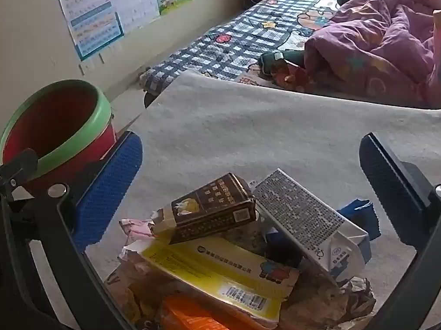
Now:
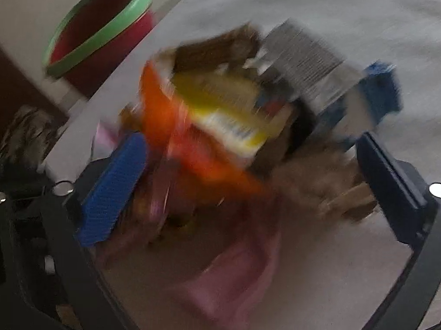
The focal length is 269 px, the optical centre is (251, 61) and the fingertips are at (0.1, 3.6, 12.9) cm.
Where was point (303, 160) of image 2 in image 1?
[304, 300]
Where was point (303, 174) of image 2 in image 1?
[307, 315]
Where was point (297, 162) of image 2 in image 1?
[299, 303]
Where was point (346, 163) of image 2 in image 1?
[340, 293]
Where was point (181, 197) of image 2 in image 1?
out of view
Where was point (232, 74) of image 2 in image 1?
[230, 235]
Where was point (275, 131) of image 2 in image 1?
[286, 293]
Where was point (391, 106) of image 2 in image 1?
[374, 235]
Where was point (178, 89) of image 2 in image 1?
[179, 261]
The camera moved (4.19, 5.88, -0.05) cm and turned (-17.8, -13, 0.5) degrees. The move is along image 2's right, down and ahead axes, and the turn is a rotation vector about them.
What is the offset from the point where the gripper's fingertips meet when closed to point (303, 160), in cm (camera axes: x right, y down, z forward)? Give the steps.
In image 1: (304, 300)
Lens distortion: too large to triangulate
Depth by eye ≈ 16.4 cm
Right of the camera ≈ 3.4 cm
Down from the camera ≈ 6.4 cm
Offset = (right, down, depth) - fingertips = (3.4, 6.4, 16.4) - (0.1, 3.6, 12.9) = (3.3, 2.8, 3.5) cm
Would the fingertips close on that exact spot? no
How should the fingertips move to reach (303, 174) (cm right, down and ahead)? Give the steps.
In image 1: (307, 315)
Lens distortion: too large to triangulate
Depth by eye ≈ 15.8 cm
Right of the camera ≈ 3.3 cm
Down from the camera ≈ 7.2 cm
Offset = (right, down, depth) - fingertips = (3.3, 7.2, 15.8) - (0.1, 3.6, 12.9) = (3.2, 3.6, 2.9) cm
Would the fingertips close on that exact spot? no
